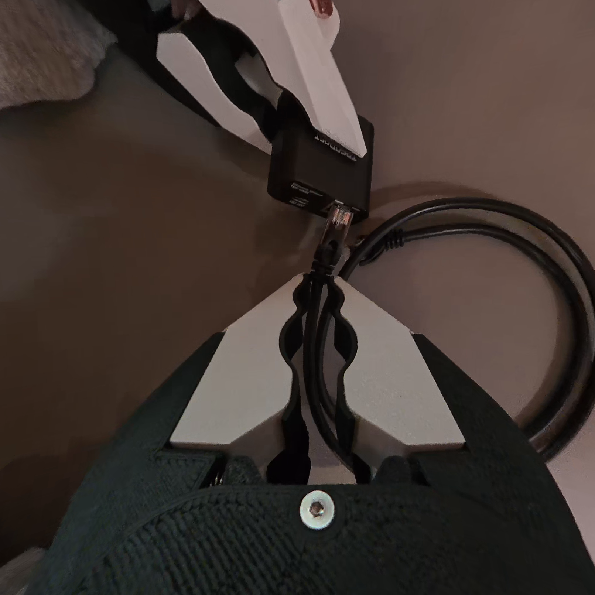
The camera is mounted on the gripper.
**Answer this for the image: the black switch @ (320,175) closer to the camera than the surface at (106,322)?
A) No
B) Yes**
B

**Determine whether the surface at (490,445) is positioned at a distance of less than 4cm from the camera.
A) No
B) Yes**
A

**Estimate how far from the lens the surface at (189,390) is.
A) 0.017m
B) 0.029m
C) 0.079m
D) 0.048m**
C

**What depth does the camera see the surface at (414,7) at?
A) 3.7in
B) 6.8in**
B

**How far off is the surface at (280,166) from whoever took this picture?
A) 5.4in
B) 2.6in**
A

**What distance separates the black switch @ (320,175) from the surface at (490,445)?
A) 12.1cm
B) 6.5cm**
A

